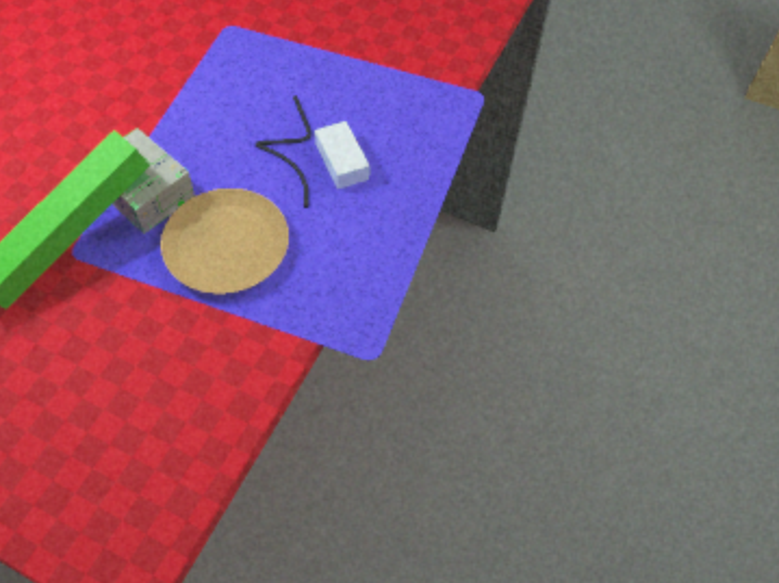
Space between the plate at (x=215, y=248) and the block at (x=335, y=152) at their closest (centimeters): 8.5 cm
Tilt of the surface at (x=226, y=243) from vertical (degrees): 90°
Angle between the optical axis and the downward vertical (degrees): 31°
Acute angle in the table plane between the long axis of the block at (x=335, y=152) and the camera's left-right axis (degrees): 67°
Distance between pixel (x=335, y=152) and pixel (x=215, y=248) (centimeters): 19.9 cm
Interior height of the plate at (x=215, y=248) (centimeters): 1.2 cm
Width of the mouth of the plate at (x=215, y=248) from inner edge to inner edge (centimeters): 15.4 cm
